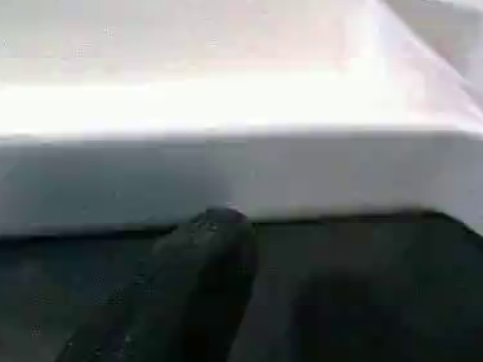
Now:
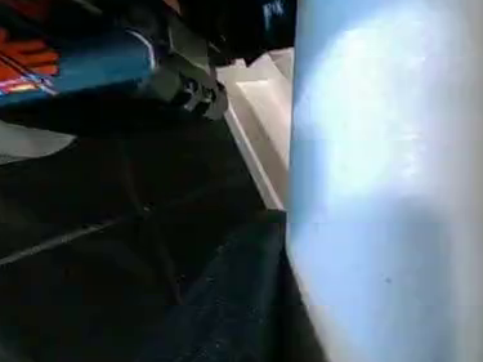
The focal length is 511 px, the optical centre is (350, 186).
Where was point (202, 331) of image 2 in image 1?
on the gripper
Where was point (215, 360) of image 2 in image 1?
on the gripper
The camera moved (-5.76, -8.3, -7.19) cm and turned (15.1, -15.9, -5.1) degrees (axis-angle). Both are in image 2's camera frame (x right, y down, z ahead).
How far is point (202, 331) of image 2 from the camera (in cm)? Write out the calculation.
In image 1: it moves with the camera, so can't triangulate
Depth ≈ 6.8 cm
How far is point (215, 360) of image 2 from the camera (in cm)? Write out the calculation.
In image 1: it moves with the camera, so can't triangulate
Depth ≈ 6.3 cm
